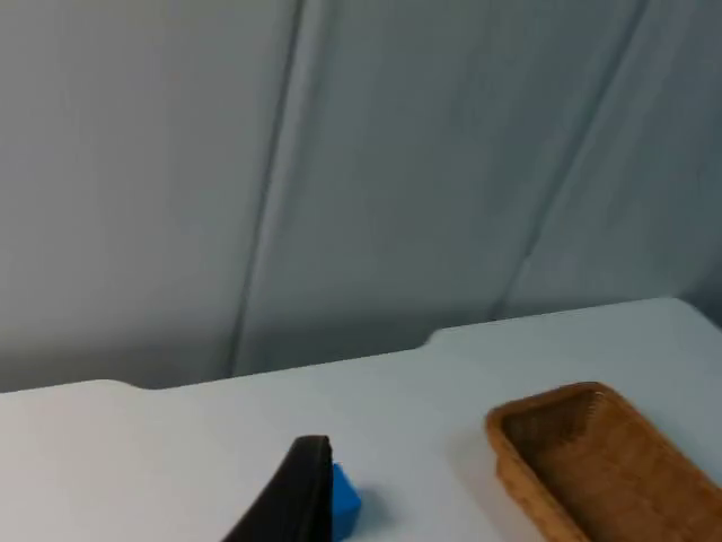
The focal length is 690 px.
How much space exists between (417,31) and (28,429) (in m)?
0.528

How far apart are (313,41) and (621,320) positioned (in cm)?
67.8

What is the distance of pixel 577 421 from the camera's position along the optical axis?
2.652 feet

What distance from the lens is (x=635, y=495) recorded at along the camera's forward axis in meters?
0.761

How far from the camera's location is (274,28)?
1.973ft

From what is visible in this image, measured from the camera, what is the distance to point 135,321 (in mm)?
759

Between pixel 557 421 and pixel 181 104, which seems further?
pixel 557 421

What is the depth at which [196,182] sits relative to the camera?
2.204ft

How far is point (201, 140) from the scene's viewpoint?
64.5 centimetres

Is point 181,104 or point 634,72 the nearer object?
point 181,104

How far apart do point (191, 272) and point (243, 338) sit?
129mm

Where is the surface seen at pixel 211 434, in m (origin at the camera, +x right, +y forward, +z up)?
(-0.156, 0.707, -0.153)

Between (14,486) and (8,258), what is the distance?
0.207 m

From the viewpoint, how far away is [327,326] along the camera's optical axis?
88.6 cm

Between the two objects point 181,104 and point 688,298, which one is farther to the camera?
point 688,298

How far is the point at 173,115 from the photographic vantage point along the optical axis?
61.8 centimetres

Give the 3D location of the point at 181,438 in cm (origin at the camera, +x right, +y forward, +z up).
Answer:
(-18.4, 69.4, -15.5)

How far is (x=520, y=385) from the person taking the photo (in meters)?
0.883

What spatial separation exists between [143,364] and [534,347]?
20.17 inches

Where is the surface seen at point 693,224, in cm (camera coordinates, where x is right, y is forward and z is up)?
(49.3, 105.0, 8.9)

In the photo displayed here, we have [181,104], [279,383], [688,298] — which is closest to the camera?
[181,104]

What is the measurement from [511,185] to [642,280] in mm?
374

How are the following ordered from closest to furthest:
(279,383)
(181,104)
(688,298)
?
(181,104)
(279,383)
(688,298)
